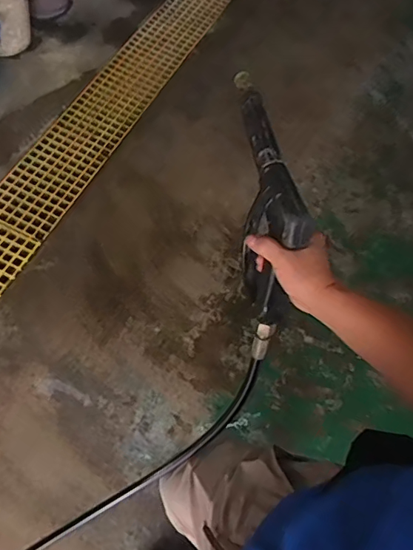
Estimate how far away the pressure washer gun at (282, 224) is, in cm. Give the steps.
Edges: (246, 72), (256, 359)
Real size ≈ 40.2 cm
Size in the image = √((256 - 246)² + (359 - 72)²) = 287 px
Focal length ≈ 490 px
Depth = focal length · real size / size in the image = 490 · 40.2 / 287 = 68.6 cm
